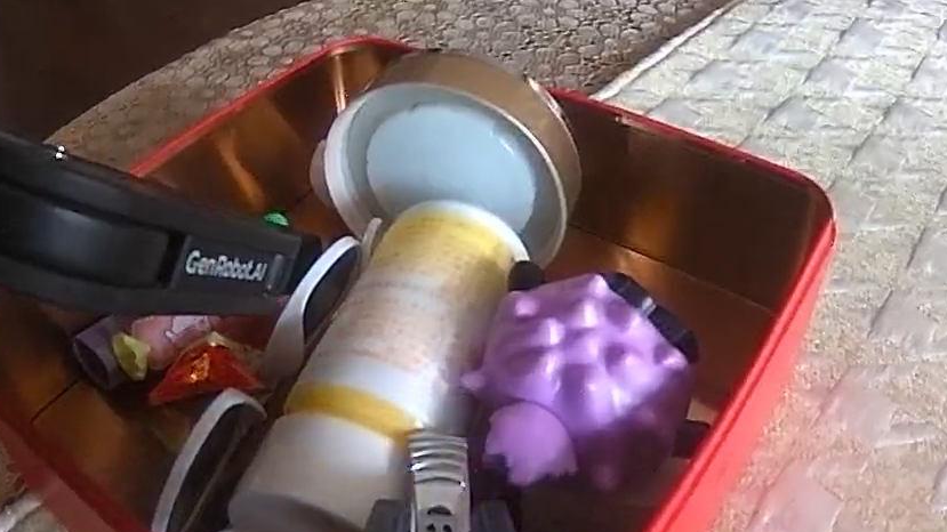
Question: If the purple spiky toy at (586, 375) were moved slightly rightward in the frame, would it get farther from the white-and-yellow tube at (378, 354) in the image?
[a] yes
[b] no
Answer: [a]

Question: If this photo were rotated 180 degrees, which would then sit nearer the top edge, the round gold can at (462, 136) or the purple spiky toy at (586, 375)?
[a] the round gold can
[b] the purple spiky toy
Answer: [b]

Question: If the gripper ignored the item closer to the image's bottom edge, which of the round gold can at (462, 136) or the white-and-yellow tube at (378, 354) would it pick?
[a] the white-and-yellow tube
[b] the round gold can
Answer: [b]

